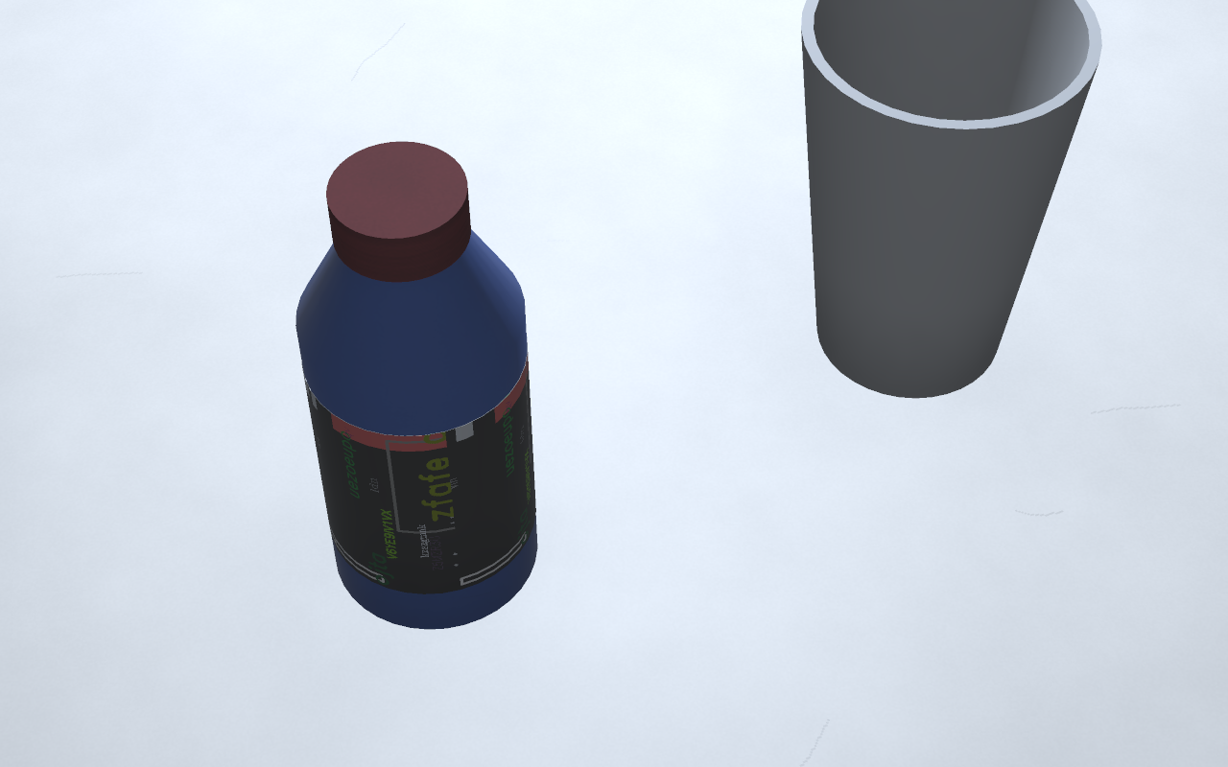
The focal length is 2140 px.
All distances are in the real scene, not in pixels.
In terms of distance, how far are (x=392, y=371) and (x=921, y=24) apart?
0.181m

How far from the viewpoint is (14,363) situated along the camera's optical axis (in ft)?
1.936

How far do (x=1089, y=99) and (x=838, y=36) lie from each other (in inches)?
5.84

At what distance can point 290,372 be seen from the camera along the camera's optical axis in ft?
1.927

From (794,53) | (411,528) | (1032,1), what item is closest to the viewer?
(411,528)

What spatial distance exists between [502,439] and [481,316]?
36 mm

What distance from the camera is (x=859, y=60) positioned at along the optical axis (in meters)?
0.555

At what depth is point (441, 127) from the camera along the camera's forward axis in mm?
654

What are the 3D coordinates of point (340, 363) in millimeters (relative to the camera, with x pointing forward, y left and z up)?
(467, 60, 4)

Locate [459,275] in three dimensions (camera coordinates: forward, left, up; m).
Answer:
(0.461, 0.033, 0.023)

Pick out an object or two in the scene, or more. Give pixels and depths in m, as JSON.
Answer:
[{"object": "cup", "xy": [932, 186], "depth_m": 0.510}]

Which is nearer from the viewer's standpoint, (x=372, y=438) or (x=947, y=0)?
(x=372, y=438)

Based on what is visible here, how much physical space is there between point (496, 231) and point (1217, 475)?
0.214 m

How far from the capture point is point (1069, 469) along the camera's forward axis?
22.18 inches

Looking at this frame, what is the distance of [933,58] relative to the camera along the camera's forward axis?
56.1 centimetres

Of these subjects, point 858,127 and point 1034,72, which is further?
point 1034,72

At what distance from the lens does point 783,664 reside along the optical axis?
0.523 m

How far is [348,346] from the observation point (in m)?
0.464
